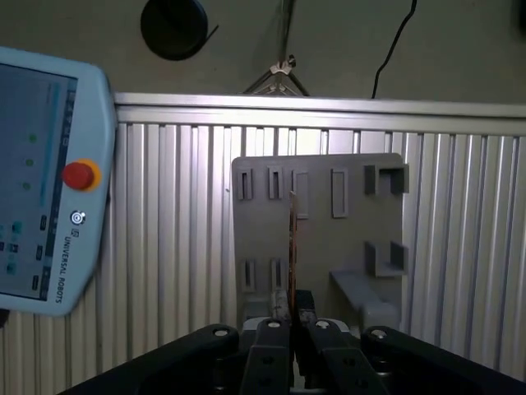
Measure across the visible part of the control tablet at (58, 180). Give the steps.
Actual size: about 29.3 cm
Endpoints: (58, 58), (58, 315)
Size in the image = 315 - 58 = 257 px
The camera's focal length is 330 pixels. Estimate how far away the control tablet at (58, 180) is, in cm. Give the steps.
Distance from the camera = focal length * actual size / size in the image = 330 * 29.3 / 257 = 37.6 cm
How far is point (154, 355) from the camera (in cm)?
9.3
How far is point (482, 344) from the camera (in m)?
0.415
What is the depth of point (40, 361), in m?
0.414
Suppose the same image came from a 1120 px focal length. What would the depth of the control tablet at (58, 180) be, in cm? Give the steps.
Distance from the camera = focal length * actual size / size in the image = 1120 * 29.3 / 257 = 127.7 cm
